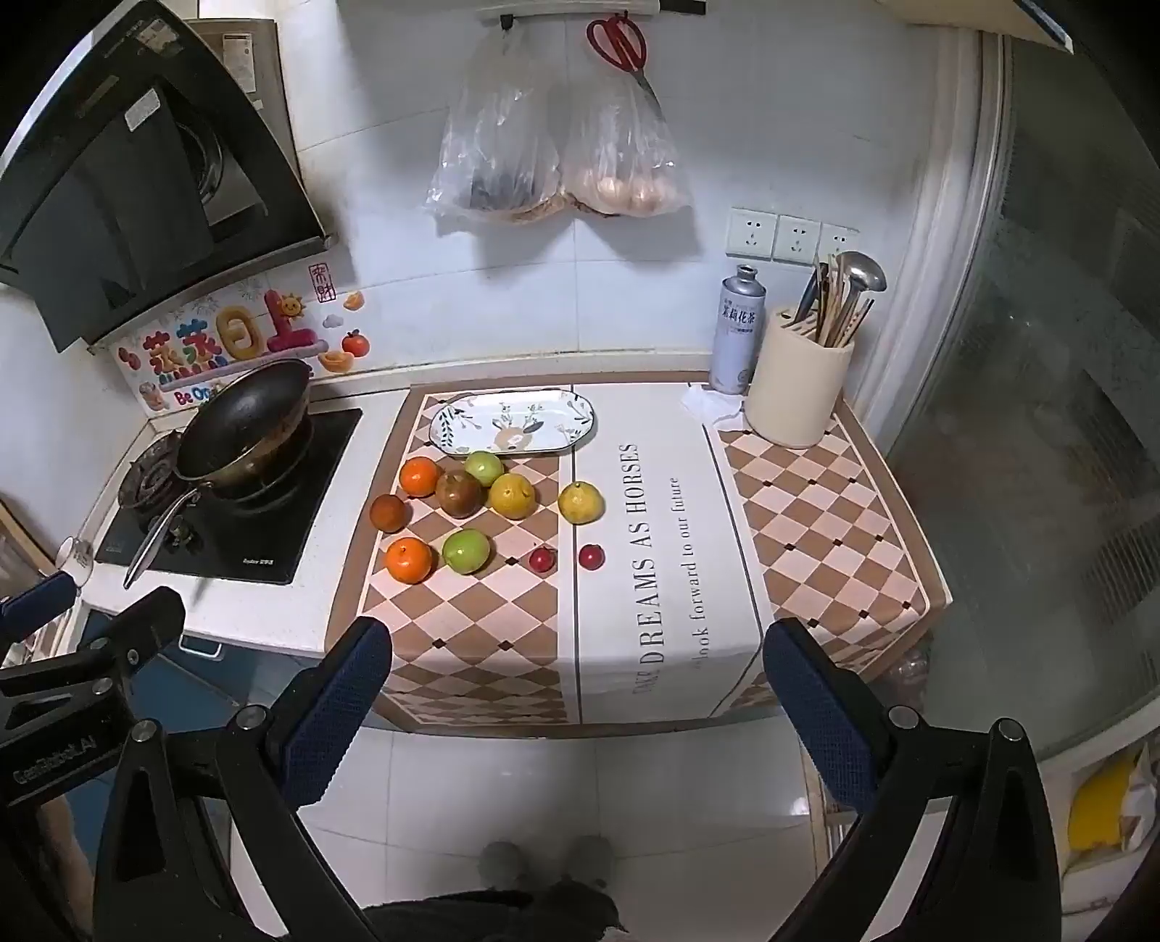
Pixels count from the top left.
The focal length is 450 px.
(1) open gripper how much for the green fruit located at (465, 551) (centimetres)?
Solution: 6.0 centimetres
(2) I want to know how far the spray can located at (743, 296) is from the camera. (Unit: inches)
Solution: 25.7 inches
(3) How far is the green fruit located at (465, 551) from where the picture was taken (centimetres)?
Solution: 54.7 centimetres
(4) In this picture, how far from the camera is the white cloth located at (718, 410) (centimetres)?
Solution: 76.1 centimetres
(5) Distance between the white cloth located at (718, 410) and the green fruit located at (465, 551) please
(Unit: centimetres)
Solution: 49.7 centimetres
